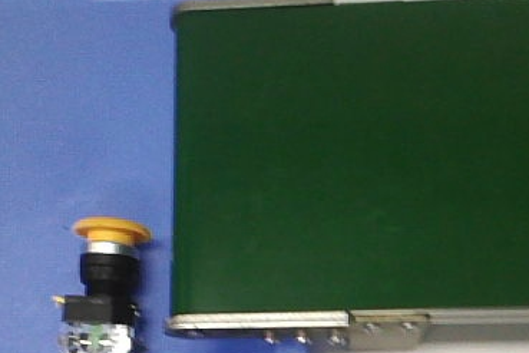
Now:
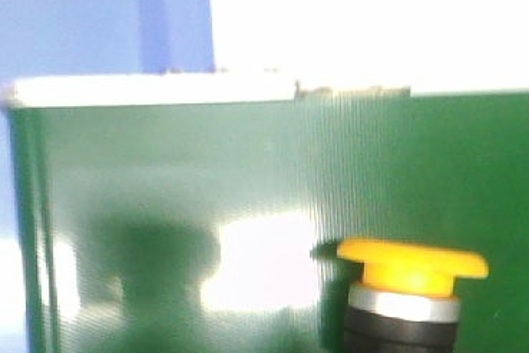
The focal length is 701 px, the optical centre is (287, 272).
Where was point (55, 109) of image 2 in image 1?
[199, 8]
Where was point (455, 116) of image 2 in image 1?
[428, 9]
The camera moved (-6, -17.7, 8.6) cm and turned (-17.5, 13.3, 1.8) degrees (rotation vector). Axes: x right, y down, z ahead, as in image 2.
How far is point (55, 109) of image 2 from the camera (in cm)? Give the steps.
In image 1: (199, 8)
Lens distortion: small
Without the rotation = (199, 8) rotated by (17.5, -13.3, -1.8) degrees = (-27, -303)
Disparity in y = -303 − 109 = -412 px
Pixels from centre = -303 − 272 = -575 px
Depth = (focal length × move down − pixels from centre × move ahead) ÷ disparity = (701 × (-17.7) − (-575) × 8.6) ÷ (-412) = (-12407.7 − (-4945)) ÷ (-412) = -7462.7 ÷ (-412) = 18.1 cm
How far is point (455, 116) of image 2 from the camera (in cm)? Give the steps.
In image 1: (428, 9)
Lens distortion: small
Without the rotation = (428, 9) rotated by (17.5, -13.3, -1.8) degrees = (259, -271)
Disparity in y = -271 − 116 = -387 px
Pixels from centre = -271 − 272 = -543 px
Depth = (focal length × move down − pixels from centre × move ahead) ÷ disparity = (701 × (-17.7) − (-543) × 8.6) ÷ (-387) = (-12407.7 − (-4669.8)) ÷ (-387) = -7737.9 ÷ (-387) = 20.0 cm
